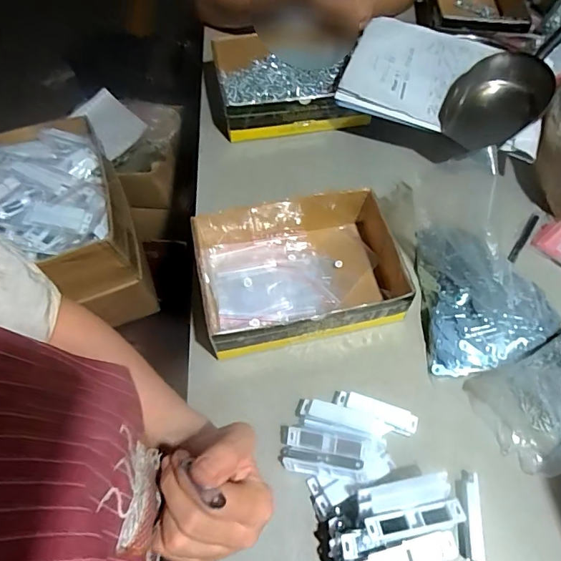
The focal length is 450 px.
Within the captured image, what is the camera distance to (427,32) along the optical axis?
74.8 centimetres

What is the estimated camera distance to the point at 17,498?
0.211 metres

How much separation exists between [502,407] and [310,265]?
0.994 ft

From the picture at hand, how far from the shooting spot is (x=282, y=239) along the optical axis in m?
0.640

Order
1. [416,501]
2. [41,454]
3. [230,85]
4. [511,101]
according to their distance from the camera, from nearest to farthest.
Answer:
1. [41,454]
2. [416,501]
3. [511,101]
4. [230,85]

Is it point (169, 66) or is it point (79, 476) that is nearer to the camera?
point (79, 476)

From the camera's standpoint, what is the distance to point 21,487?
21.4cm

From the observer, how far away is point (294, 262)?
0.619 m

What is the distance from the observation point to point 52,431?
0.795 feet

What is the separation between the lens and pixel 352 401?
0.511 meters

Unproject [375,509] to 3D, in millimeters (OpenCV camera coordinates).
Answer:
(91, 219, 418)

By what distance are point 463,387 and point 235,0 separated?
0.787 m

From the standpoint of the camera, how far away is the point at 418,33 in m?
0.749

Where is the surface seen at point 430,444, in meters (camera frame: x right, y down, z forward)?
(0.181, 0.196, 0.521)

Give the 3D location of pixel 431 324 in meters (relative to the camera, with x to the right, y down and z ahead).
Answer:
(0.196, 0.057, 0.560)

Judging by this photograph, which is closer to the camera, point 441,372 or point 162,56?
point 441,372

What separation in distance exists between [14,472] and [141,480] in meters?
0.100

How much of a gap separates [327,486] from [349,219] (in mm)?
351

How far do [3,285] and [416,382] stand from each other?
1.452 feet

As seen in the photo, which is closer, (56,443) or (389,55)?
(56,443)

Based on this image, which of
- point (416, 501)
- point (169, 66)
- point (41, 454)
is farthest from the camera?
point (169, 66)

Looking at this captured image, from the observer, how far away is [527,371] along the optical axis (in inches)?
20.69

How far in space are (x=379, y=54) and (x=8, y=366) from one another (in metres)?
0.698
